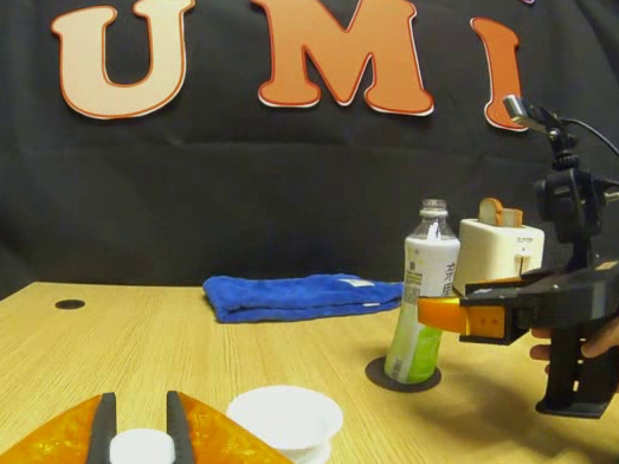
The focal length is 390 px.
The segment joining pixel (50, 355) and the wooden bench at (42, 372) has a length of 5.3 centimetres.
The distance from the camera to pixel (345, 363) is 48.0 centimetres.
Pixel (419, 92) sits 74.4 centimetres from the camera.
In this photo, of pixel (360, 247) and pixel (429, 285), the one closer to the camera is pixel (429, 285).
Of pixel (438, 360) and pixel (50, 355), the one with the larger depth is pixel (438, 360).
